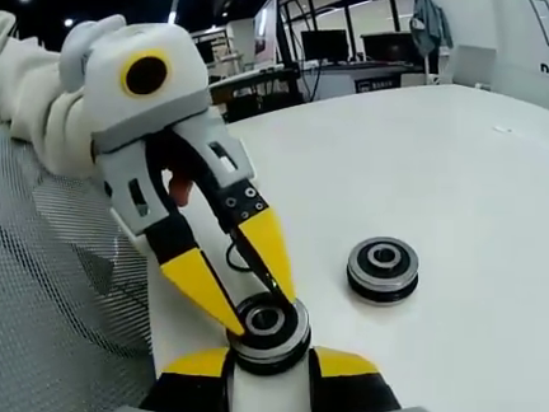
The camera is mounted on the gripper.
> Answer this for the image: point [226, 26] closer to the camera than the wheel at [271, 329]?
no
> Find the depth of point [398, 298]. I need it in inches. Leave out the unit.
5
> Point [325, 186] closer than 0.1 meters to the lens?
no
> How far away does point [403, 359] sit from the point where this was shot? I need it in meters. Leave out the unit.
0.10
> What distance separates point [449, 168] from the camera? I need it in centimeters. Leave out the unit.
26
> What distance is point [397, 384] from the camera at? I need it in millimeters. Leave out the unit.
94
